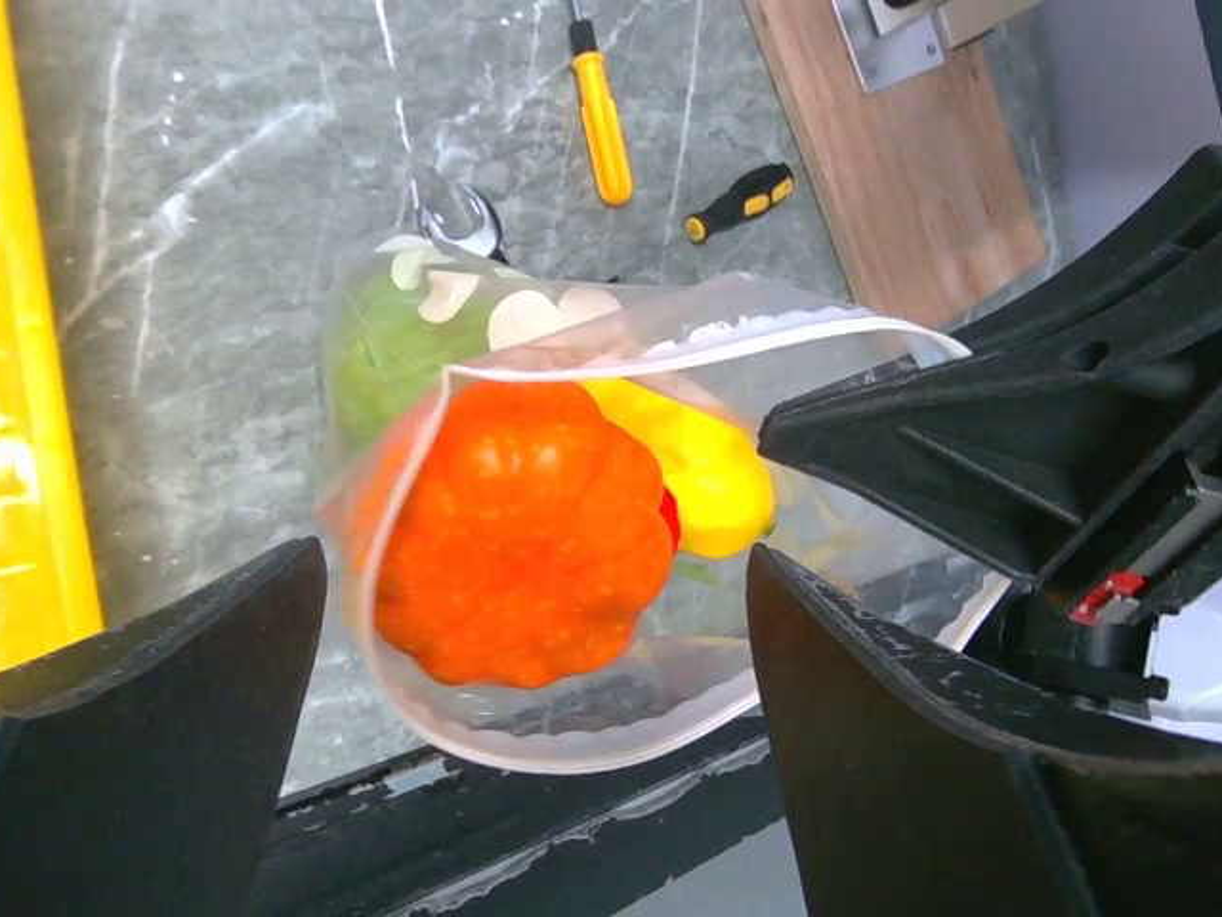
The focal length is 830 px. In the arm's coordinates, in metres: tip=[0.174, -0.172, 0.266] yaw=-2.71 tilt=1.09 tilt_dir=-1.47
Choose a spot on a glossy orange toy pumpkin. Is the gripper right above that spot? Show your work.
Glossy orange toy pumpkin: pixel (527, 549)
Where the gripper would land: (434, 557)
Error right in the picture ≈ 0.020 m
Error up in the picture ≈ 0.003 m
Picture right, in the arm's axes = (cos(yaw), sin(yaw)) = (cos(-2.71), sin(-2.71)) = (-0.908, -0.418)
Picture up, in the arm's axes = (-sin(yaw), cos(yaw)) = (0.418, -0.908)
Move = error right × picture right + error up × picture up = 0.020 × (-0.908, -0.418) + 0.003 × (0.418, -0.908) = (-0.017, -0.011) m
Goal = tip + move = (0.174, -0.172) + (-0.017, -0.011) = (0.157, -0.183) m
Distance to move = √((-0.017)² + (-0.011)²) = 0.02025 m
Lined up (within 0.02 m)? 0.02025 ≥ 0.02, so no
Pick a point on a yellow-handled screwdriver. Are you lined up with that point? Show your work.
Yellow-handled screwdriver: pixel (602, 125)
Where the gripper would land: (434, 557)
Error right in the picture ≈ 0.165 m
Error up in the picture ≈ 0.236 m
Picture right, in the arm's axes = (cos(yaw), sin(yaw)) = (cos(-2.71), sin(-2.71)) = (-0.908, -0.418)
Picture up, in the arm's axes = (-sin(yaw), cos(yaw)) = (0.418, -0.908)
Move = error right × picture right + error up × picture up = 0.165 × (-0.908, -0.418) + 0.236 × (0.418, -0.908) = (-0.051, -0.283) m
Goal = tip + move = (0.174, -0.172) + (-0.051, -0.283) = (0.123, -0.455) m
Distance to move = √((-0.051)² + (-0.283)²) = 0.288 m
Lined up (within 0.02 m)? 0.288 ≥ 0.02, so no
